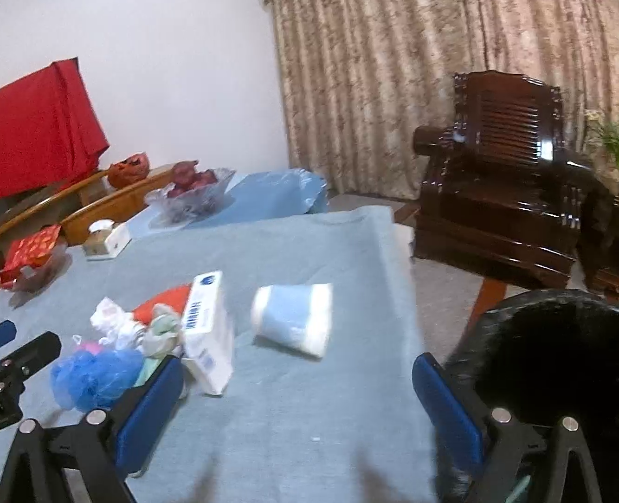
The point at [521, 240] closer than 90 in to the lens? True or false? True.
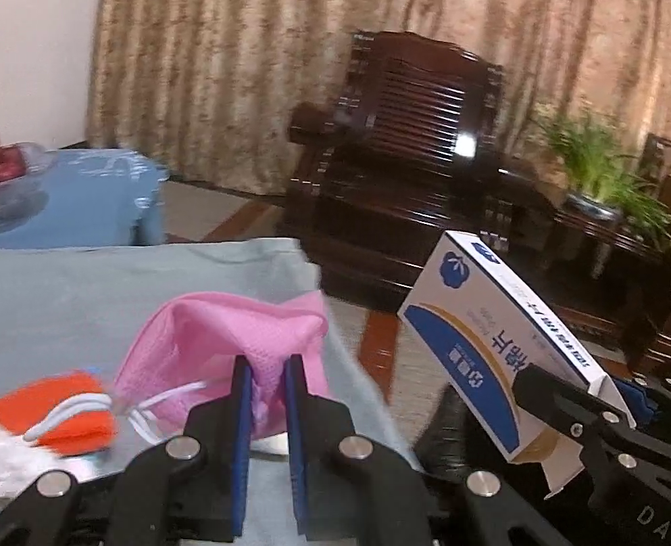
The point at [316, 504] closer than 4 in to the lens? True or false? True.
